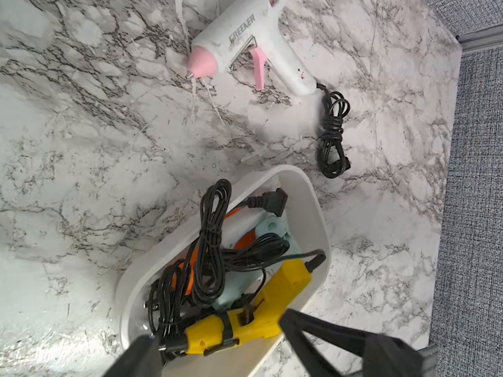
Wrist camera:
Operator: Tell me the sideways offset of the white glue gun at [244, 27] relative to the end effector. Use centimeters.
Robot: 1.2 cm to the left.
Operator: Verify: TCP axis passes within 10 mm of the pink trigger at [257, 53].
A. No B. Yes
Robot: A.
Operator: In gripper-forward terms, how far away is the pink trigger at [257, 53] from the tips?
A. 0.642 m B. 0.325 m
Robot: B.
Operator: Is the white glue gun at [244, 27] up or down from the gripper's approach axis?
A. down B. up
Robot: B.
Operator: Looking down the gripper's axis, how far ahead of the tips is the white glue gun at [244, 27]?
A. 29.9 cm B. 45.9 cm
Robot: A.
